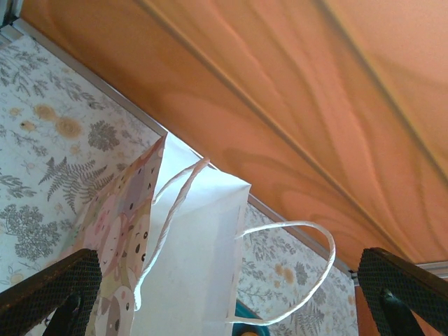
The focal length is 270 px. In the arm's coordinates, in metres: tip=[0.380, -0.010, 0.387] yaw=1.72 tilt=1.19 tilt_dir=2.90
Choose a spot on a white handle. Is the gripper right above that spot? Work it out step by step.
White handle: pixel (232, 318)
Where the gripper would land: (15, 316)
Error right in the image ~ 0.111 m
Error up in the image ~ -0.009 m
Image right, in the arm's axes = (cos(yaw), sin(yaw)) = (cos(1.72), sin(1.72)) = (-0.149, 0.989)
Image up, in the arm's axes = (-sin(yaw), cos(yaw)) = (-0.989, -0.149)
Move = error right * image right + error up * image up = 0.111 * (-0.149, 0.989) + (-0.009) * (-0.989, -0.149) = (-0.008, 0.111) m
New position = tip + move = (0.380, -0.010) + (-0.008, 0.111) = (0.372, 0.101) m
Length of the move = sqrt((-0.008)**2 + 0.111**2) = 0.111 m
Lined up (within 0.02 m)? 0.111 >= 0.02, so no
